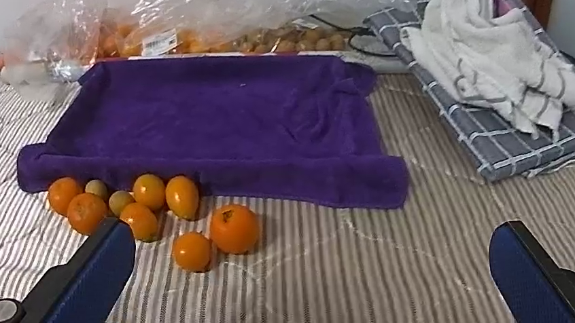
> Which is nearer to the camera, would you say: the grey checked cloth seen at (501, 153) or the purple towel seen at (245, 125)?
Looks like the grey checked cloth.
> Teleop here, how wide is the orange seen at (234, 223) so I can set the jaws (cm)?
roughly 4.0 cm
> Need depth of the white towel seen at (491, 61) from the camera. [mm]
It's roughly 438 mm from the lens.
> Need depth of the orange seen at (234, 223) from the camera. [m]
Depth: 0.321 m.
